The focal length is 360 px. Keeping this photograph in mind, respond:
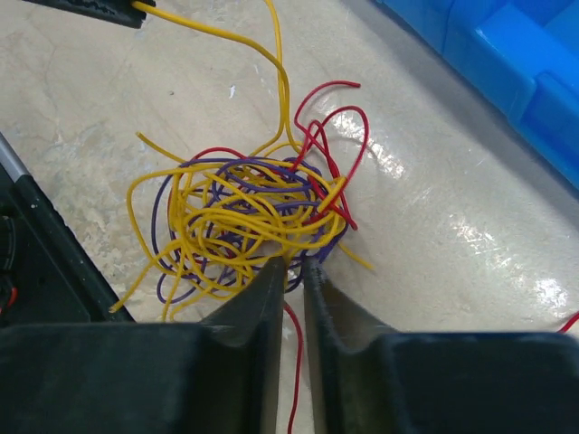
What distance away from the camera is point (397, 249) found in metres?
0.176

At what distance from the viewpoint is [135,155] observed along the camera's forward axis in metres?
0.231

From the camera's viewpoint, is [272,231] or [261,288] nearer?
[261,288]

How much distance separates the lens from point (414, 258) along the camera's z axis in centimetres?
17.3

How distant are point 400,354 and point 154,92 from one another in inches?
9.64

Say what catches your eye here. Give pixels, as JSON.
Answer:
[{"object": "cables", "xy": [244, 212]}]

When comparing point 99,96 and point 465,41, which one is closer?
point 465,41

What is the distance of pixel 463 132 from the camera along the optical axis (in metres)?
0.173

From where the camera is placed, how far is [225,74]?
0.217 metres

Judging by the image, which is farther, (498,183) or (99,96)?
(99,96)

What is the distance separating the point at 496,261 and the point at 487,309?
2.2 cm

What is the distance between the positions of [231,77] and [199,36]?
0.039 metres

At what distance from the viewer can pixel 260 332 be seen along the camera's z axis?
7.1cm

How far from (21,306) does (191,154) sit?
155 millimetres

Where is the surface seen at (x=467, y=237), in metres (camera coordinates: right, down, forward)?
(0.080, 0.007, 0.167)

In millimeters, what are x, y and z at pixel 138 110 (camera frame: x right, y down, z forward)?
(-105, -74, 234)

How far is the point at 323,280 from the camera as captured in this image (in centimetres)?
11.2

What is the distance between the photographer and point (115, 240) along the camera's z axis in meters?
0.228
